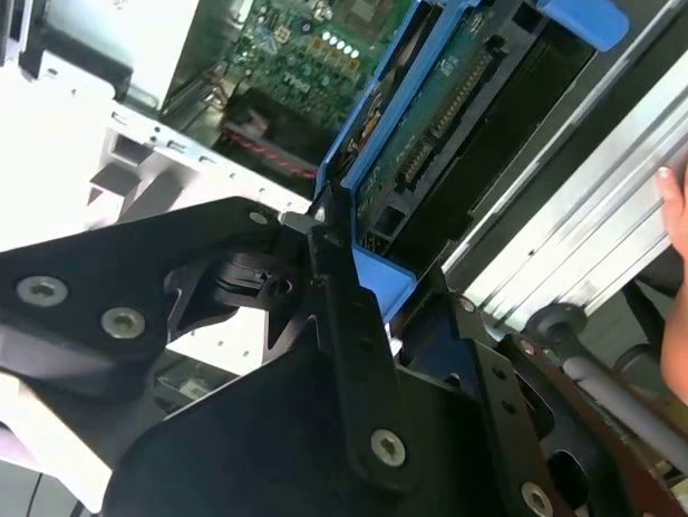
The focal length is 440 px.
Of the two, the spot at pixel (74,269) and the spot at pixel (492,48), the farther is the spot at pixel (492,48).
The depth at the spot at pixel (346,7) is 14.9 inches.
The segment joining the spot at pixel (223,123) and the spot at pixel (346,7) has a length of 6.7 inches.
The estimated depth of the spot at pixel (645,229) from the camera is 20.4 inches.
